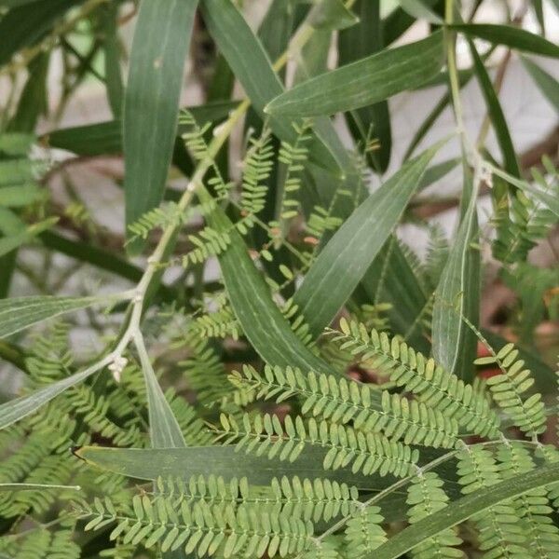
<question>So how long's the fern-like leaf @ (319,436)?
A. 5.1 cm
B. 3.3 cm
C. 2.1 cm
D. 1.3 cm</question>
<answer>A. 5.1 cm</answer>
<question>gripper aperture needed for the fern-like leaf @ (319,436)?</question>
<answer>1.2 cm</answer>
<question>Estimate the real-world distance between the thin stem @ (411,478) and the fern-like leaf @ (319,436).</question>
<answer>2.6 cm</answer>
